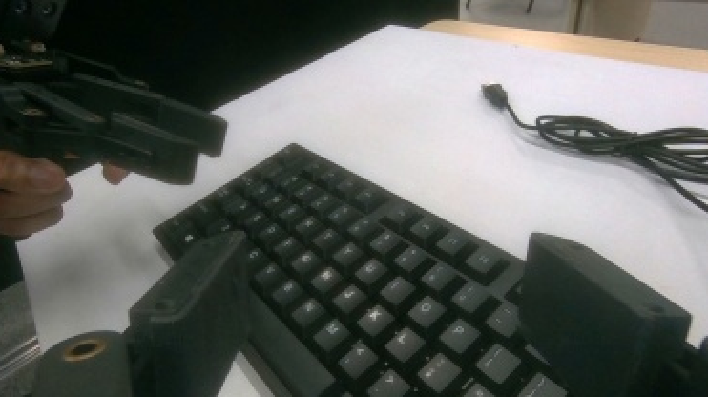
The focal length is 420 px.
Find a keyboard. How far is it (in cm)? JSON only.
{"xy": [401, 369], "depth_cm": 17.0}
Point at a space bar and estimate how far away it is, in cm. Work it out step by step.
Pixel: (312, 386)
Edge pixels: (273, 369), (301, 343)
Span in pixels = sqrt((301 - 273)^2 + (369 - 343)^2) = 38 px
Actual span: about 1.6 cm
Distance from the camera = focal length * actual span / span in pixels = 420 * 1.6 / 38 = 17.7 cm
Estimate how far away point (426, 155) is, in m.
0.312
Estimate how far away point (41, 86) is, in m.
0.202
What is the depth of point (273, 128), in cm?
38.8
